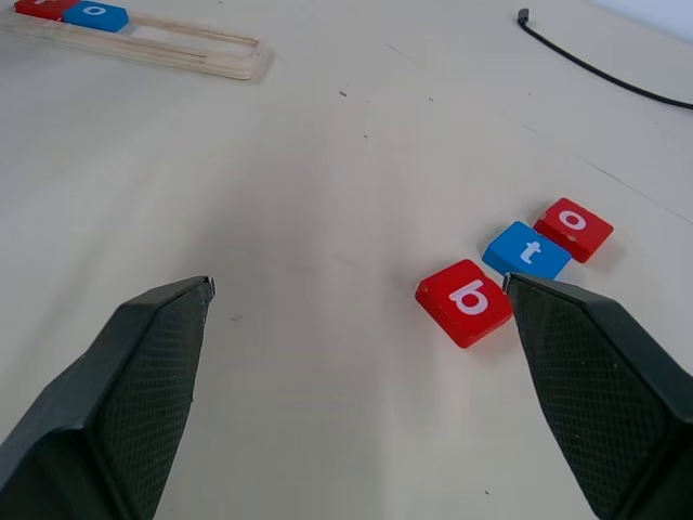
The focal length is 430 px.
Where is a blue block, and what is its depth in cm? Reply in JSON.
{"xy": [521, 249], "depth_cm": 21.1}
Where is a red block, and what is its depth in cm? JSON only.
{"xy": [460, 298], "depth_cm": 18.7}
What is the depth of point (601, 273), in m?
0.22
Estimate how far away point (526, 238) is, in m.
0.21
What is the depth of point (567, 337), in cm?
7.7
